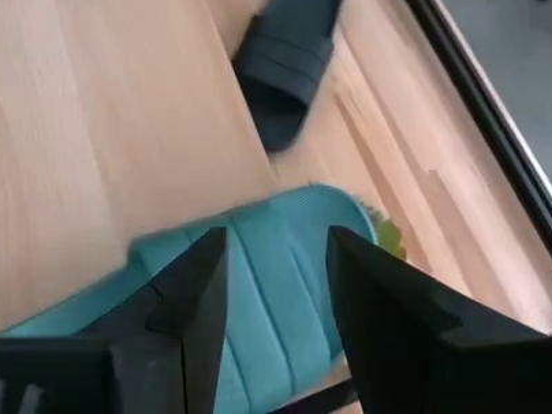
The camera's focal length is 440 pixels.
distance, fingertips to the black slide:
13.7 inches
